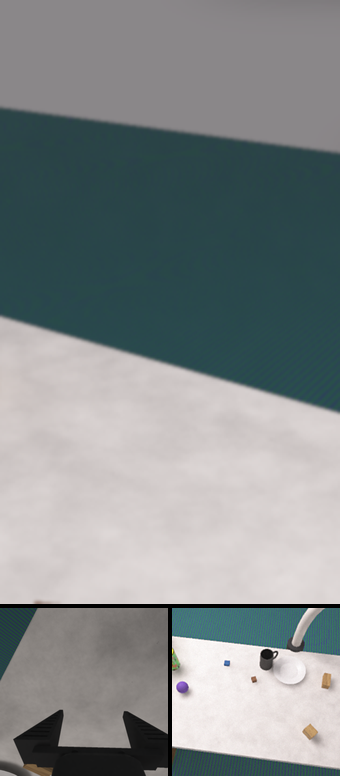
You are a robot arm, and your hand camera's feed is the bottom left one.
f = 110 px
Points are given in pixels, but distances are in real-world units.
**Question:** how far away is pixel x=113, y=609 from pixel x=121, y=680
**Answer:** 102 millimeters

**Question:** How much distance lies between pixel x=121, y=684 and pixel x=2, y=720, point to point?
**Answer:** 255 millimeters

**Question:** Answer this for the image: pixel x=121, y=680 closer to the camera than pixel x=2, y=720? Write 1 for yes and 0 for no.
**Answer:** 1

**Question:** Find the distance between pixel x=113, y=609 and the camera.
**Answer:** 145 millimeters

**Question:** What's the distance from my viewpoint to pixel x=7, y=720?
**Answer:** 245 millimeters

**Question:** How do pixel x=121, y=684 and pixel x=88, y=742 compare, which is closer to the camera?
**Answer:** pixel x=121, y=684

